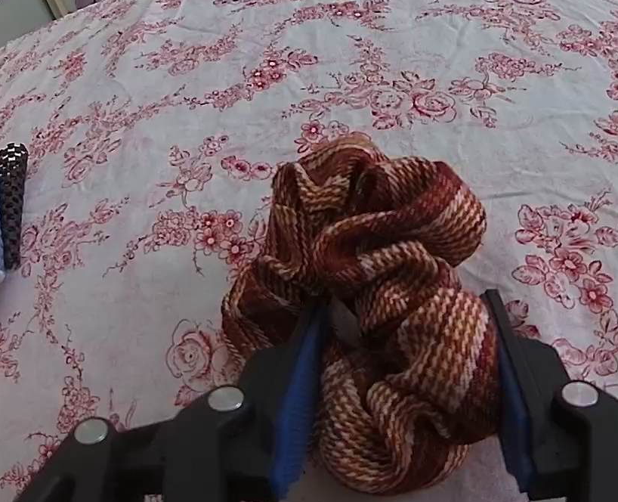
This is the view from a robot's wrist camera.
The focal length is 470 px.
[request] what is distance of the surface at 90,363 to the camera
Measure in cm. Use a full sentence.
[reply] From the look of it, the surface at 90,363 is 15 cm from the camera.
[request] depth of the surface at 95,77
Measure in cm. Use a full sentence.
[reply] From the lens, the surface at 95,77 is about 27 cm away.
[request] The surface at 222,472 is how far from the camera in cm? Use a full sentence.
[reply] In this image, the depth of the surface at 222,472 is roughly 7 cm.
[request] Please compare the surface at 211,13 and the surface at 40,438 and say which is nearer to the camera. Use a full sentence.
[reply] From the camera's viewpoint, the closer of the surface at 211,13 and the surface at 40,438 is the surface at 40,438.
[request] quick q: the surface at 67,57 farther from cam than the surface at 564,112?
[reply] Yes.
